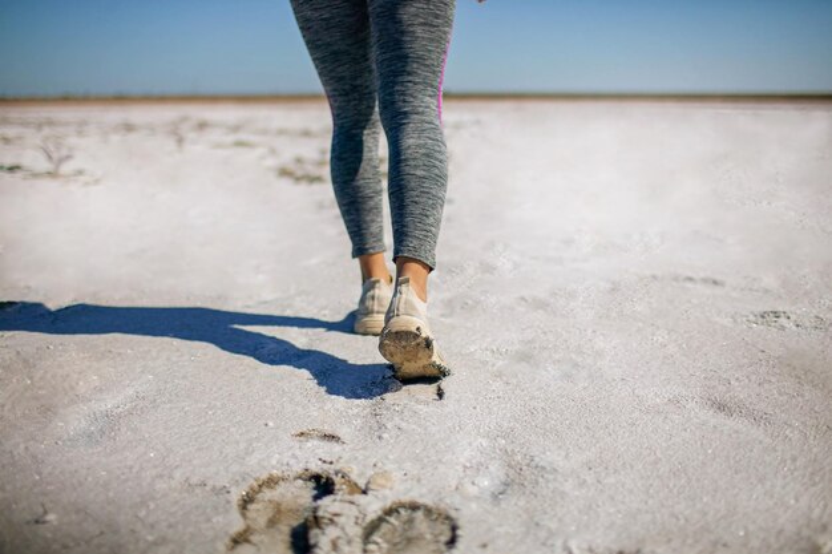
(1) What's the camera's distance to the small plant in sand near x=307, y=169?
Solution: 470.2 centimetres.
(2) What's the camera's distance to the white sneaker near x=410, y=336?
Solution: 157.8 centimetres.
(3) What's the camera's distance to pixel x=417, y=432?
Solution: 151.0 centimetres.
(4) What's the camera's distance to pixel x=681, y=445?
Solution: 146.4 centimetres.
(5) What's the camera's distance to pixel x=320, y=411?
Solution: 159.8 centimetres.
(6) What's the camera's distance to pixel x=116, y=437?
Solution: 151.2 centimetres.
